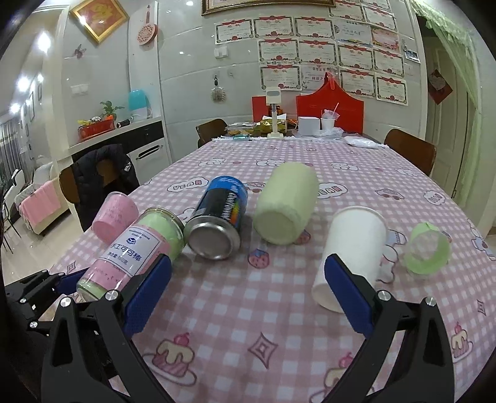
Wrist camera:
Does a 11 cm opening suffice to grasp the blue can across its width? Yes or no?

yes

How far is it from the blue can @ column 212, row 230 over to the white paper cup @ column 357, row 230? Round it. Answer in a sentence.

That's roughly 14 cm.

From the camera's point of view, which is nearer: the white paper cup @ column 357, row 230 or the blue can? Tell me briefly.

Going with the white paper cup.

